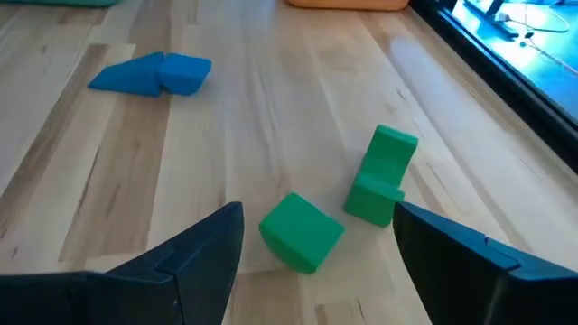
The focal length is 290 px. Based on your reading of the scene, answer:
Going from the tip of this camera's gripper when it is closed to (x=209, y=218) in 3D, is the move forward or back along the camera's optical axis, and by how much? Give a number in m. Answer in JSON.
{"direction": "back", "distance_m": 0.019}

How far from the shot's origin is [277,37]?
0.334 meters

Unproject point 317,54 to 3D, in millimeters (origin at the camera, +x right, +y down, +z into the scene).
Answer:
(25, -118, 317)

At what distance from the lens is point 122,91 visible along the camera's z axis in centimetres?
24.6

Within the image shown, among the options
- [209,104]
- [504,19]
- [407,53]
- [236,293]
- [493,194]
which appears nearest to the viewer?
[236,293]

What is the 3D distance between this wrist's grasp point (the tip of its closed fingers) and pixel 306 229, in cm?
5.0

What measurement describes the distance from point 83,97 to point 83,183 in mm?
92

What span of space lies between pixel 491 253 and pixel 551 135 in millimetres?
263

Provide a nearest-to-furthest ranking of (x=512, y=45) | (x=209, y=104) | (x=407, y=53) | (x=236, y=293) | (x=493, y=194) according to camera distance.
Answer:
(x=236, y=293) → (x=493, y=194) → (x=209, y=104) → (x=407, y=53) → (x=512, y=45)

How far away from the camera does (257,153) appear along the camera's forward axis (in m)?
0.216

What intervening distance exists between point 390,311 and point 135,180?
6.78 inches

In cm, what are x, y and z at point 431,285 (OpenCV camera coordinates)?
(3.9, 3.5, 8.3)

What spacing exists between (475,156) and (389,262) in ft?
0.423

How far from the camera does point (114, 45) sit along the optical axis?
0.958 feet

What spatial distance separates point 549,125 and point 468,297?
27.0 centimetres

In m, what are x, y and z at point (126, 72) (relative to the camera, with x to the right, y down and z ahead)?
(-0.140, -0.076, 0.243)

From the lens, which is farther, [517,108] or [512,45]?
[512,45]

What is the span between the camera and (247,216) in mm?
182

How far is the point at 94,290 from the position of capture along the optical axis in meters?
0.038

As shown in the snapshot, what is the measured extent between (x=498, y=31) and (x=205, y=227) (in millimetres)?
3262

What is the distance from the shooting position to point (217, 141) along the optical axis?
0.722ft

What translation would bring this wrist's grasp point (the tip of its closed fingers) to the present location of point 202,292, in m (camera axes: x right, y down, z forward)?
(-0.033, 0.013, -0.038)

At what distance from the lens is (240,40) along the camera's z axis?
0.322 meters

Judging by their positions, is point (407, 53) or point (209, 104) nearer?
point (209, 104)

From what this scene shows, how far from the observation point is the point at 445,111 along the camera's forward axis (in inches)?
10.73

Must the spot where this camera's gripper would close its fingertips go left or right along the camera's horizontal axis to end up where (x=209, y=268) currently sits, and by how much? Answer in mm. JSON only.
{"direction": "left", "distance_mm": 32}

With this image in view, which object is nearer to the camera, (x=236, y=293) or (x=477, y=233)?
(x=477, y=233)
